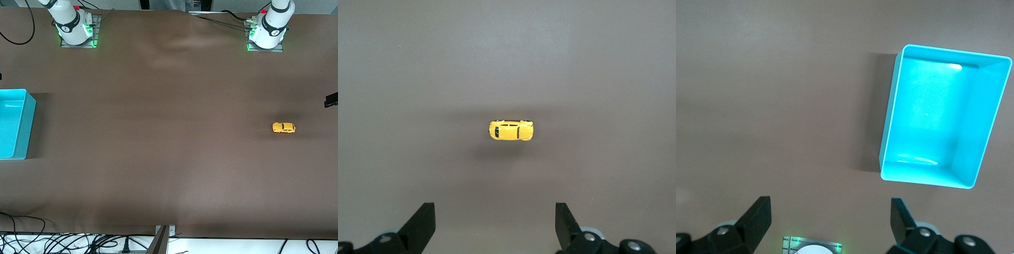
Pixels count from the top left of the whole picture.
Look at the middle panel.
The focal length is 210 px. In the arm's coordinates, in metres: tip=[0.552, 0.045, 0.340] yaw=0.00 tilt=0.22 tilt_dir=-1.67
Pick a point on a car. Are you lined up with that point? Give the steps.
Car: pixel (511, 130)
Spot straight below the gripper: (507, 112)
Error right in the image ≈ 0.010 m
Error up in the image ≈ -0.036 m
Image right, in the arm's axes = (cos(yaw), sin(yaw)) = (cos(0.00), sin(0.00)) = (1.000, 0.000)
Image up, in the arm's axes = (-sin(yaw), cos(yaw)) = (0.000, 1.000)
Move = error right × image right + error up × image up = 0.010 × (1.000, 0.000) + (-0.036) × (0.000, 1.000) = (0.010, -0.036) m
Target = tip + move = (0.552, 0.045) + (0.010, -0.036) = (0.562, 0.009) m
Length of the move = √(0.010² + (-0.036)²) = 0.037 m
Lined up (within 0.02 m)? 0.037 ≥ 0.02, so no
